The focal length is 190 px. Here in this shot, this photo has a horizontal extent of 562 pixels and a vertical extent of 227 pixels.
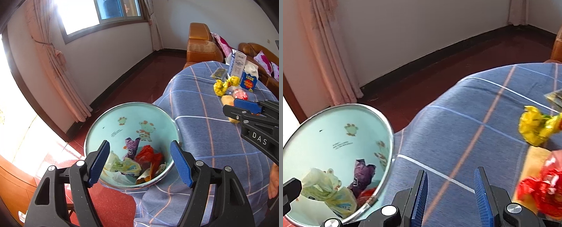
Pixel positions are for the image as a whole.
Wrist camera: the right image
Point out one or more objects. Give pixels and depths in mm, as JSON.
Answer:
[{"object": "blue checked tablecloth", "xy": [482, 115], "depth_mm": 259}]

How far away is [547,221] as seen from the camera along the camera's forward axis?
6.1 centimetres

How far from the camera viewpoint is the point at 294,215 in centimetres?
20.2

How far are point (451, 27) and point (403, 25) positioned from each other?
1.659 feet

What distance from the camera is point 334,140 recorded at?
1.197 ft

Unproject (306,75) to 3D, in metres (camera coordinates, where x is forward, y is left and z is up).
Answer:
(0.962, 0.683, 0.227)

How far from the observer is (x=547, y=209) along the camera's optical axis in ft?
0.438

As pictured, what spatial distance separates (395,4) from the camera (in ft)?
3.734

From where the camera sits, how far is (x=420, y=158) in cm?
21.8

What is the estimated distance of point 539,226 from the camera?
2.14 inches

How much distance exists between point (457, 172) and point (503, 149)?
0.221 ft

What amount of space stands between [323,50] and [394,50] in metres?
0.565

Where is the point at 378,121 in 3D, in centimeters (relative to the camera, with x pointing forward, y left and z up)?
(30.5, 7.1, -1.2)

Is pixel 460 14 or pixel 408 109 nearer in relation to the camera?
pixel 408 109

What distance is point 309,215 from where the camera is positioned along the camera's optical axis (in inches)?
10.06

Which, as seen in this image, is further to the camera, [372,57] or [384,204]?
[372,57]

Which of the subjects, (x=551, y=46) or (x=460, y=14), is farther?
(x=551, y=46)

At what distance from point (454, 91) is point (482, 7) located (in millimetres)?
1801
